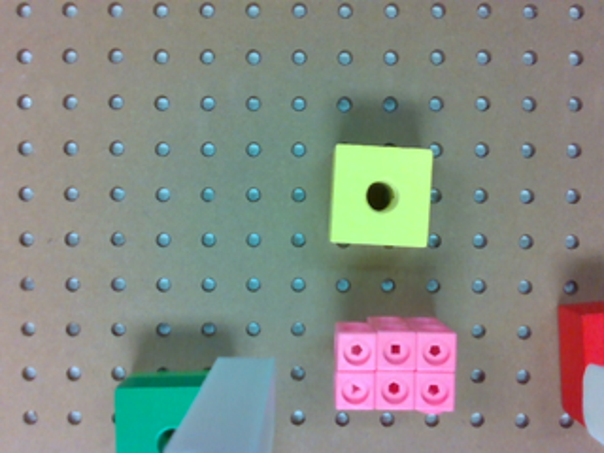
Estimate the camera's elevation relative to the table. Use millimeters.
325
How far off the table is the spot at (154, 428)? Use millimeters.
29
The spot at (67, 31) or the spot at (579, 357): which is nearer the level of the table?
spot at (67, 31)
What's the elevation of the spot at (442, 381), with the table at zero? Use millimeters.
39
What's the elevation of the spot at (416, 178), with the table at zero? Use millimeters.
32
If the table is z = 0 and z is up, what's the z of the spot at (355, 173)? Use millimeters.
32
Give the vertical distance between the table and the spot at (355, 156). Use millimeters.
32
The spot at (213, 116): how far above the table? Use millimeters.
0
